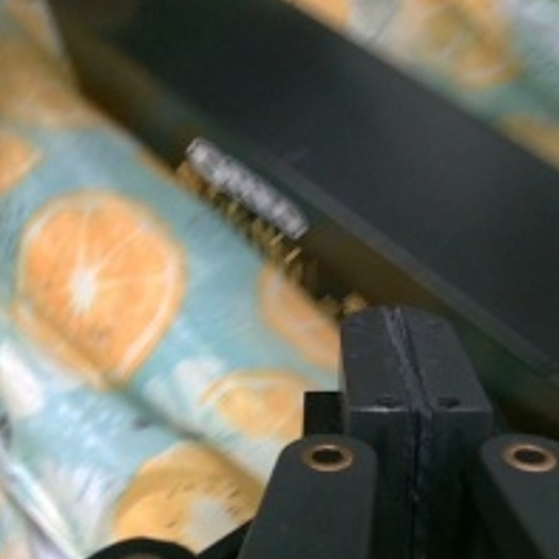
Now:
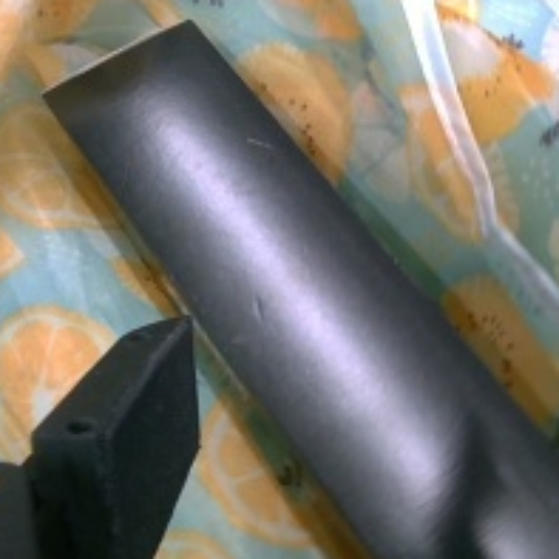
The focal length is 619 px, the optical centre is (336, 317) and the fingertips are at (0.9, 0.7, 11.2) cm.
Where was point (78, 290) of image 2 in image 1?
[105, 175]
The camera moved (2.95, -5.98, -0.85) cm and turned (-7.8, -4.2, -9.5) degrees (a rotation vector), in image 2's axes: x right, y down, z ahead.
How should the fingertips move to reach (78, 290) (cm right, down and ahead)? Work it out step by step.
Match in image 1: (105, 175)
Lens distortion: small
With the camera's turn undone = (105, 175) rotated by (7.8, 4.2, 9.5) degrees = (180, 54)
Parallax in y = 54 − 290 = -236 px
Pixels from centre = 54 − 317 = -263 px
Depth = (focal length × move down − pixels from centre × move ahead) ÷ parallax = (619 × (-5.98) − (-263) × (-0.85)) ÷ (-236) = (-3701.62 − 223.55) ÷ (-236) = -3925.17 ÷ (-236) = 16.6 cm
Right of the camera = (x − centre x) × depth ÷ focal length = (78 − 336) × 16.6 ÷ 619 = -6.9 cm
Down from the camera = (y − centre y) × depth ÷ focal length = (290 − 317) × 16.6 ÷ 619 = -0.7 cm
Offset = (right, down, depth) − fingertips = (-6.9, -0.7, 16.6) − (0.9, 0.7, 11.2) = (-7.8, -1.4, 5.4) cm
Would the fingertips close on that exact spot? no
